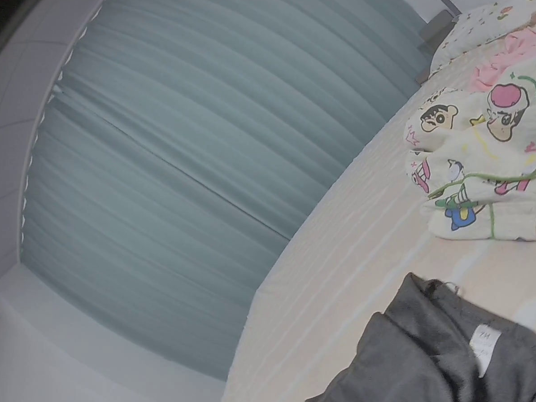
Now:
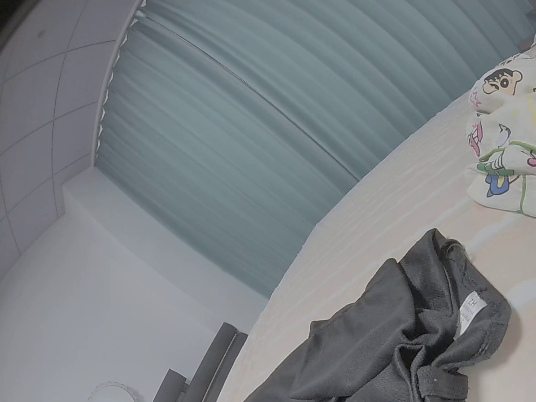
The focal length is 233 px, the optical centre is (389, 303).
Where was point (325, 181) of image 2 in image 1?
[255, 244]
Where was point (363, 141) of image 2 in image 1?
[286, 199]
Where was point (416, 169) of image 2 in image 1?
[354, 216]
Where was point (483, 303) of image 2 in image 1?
[497, 333]
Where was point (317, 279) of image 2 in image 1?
[280, 350]
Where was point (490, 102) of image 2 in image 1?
[430, 139]
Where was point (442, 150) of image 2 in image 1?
[376, 192]
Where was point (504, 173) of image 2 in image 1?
[467, 205]
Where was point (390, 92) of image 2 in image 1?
[304, 146]
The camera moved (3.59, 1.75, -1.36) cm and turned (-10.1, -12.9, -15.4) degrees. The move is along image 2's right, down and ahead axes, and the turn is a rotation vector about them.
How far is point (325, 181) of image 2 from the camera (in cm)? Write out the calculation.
Same point in image 1: (255, 244)
Lens distortion: too large to triangulate
Depth ≈ 150.5 cm
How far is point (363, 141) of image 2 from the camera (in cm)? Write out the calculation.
Same point in image 1: (286, 199)
Lens distortion: too large to triangulate
Depth ≈ 129.9 cm
